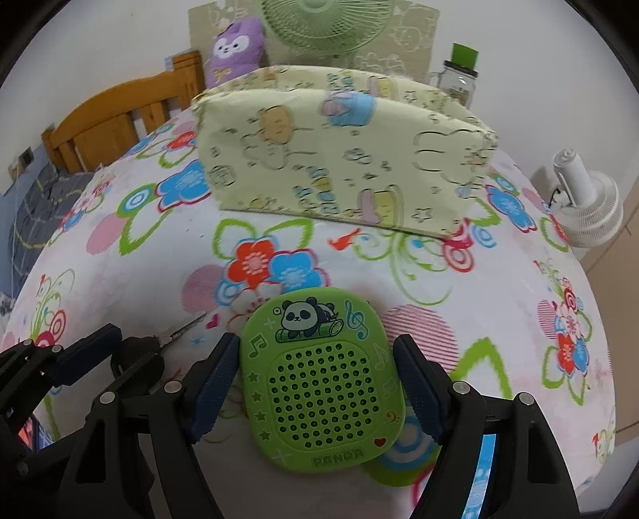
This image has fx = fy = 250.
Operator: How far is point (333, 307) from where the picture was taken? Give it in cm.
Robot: approx. 11.5 cm
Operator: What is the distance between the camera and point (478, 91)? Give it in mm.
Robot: approx. 385 mm
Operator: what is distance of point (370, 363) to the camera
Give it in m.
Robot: approx. 0.104 m
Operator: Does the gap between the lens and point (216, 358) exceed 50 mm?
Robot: yes
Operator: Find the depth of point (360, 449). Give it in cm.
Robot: approx. 8.4 cm
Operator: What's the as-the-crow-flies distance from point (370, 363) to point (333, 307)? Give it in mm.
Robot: approx. 32 mm
